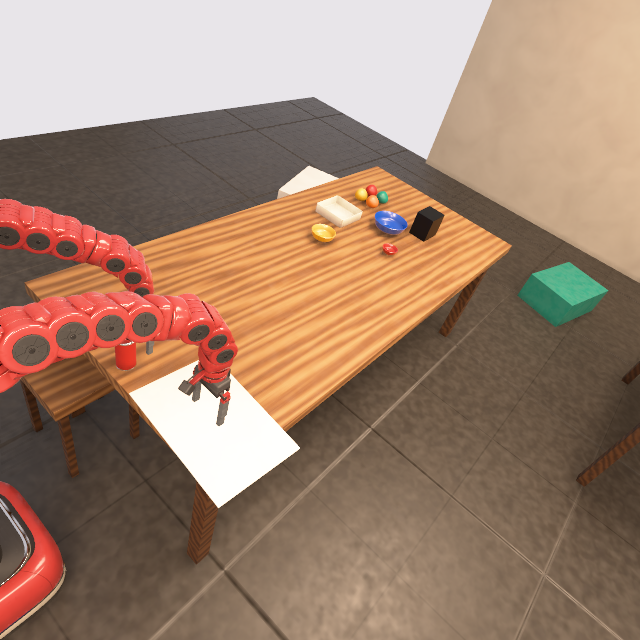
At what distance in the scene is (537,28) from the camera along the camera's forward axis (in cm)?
419.0

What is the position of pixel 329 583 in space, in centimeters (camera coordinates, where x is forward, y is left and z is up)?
(189.2, -3.8, -104.2)

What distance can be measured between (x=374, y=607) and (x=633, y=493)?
1.674 metres

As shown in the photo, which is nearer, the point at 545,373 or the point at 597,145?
the point at 545,373

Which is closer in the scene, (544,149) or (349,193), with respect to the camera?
(349,193)

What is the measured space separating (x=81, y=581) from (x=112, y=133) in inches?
142.86

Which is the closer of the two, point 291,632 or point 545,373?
point 291,632

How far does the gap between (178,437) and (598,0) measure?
15.266 feet

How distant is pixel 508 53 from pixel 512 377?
3.170 meters

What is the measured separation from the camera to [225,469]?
1.332 meters

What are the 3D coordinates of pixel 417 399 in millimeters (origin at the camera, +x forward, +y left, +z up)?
(2723, -555, -452)

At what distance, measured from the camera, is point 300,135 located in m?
5.073

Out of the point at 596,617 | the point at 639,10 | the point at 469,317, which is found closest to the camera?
the point at 596,617

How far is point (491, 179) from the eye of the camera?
496.5 cm

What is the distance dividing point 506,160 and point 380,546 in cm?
409.0

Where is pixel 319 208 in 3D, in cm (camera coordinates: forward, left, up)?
(246.4, 0.3, 57.4)

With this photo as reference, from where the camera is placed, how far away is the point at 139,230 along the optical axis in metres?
3.233

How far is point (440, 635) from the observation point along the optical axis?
1.852 m

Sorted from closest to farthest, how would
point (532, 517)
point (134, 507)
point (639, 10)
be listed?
point (134, 507) < point (532, 517) < point (639, 10)

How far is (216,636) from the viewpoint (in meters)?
1.675

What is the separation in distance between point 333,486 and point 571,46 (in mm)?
4187

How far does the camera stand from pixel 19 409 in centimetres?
210.6

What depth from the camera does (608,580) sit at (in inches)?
86.31
